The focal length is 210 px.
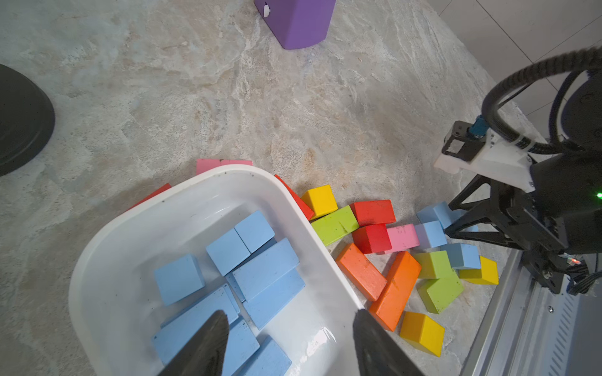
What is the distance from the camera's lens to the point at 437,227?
0.28m

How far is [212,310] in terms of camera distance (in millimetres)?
173

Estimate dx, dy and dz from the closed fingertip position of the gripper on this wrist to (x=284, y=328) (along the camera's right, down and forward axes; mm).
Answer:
(-8, 73, 115)

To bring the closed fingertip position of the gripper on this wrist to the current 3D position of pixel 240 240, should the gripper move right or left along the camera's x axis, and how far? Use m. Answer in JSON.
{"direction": "left", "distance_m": 0.048}

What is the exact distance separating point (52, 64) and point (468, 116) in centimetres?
64.5

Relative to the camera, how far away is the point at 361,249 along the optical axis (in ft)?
0.83

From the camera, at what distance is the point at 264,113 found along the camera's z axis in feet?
0.92

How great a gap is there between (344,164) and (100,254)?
26.5cm

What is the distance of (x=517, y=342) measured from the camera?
28.9cm

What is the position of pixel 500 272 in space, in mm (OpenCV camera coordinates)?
(321, 107, 322)

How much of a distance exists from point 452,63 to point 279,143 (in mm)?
475

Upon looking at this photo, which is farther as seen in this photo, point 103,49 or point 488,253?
point 488,253

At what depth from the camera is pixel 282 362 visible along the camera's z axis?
19.0 cm

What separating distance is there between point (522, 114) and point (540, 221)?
46.3 cm

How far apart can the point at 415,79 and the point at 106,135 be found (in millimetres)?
498

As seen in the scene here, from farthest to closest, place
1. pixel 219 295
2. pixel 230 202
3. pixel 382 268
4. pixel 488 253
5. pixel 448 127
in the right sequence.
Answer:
pixel 448 127
pixel 488 253
pixel 382 268
pixel 230 202
pixel 219 295

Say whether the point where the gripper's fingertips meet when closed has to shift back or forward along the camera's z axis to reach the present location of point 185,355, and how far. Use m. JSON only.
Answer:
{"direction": "back", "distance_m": 0.029}

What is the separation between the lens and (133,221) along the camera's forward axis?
149mm

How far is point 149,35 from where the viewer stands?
10.33 inches

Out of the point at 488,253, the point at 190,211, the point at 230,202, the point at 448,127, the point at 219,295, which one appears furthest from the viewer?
the point at 448,127

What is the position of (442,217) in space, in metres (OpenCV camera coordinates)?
(0.205, 0.025, 0.285)

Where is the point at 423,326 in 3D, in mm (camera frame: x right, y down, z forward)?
(143, 132, 228)

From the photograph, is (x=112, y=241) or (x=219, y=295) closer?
(x=112, y=241)

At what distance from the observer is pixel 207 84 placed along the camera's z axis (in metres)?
0.27

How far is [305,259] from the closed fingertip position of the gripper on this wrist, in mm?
113

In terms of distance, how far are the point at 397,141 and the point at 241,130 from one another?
0.25m

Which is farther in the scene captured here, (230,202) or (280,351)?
(230,202)
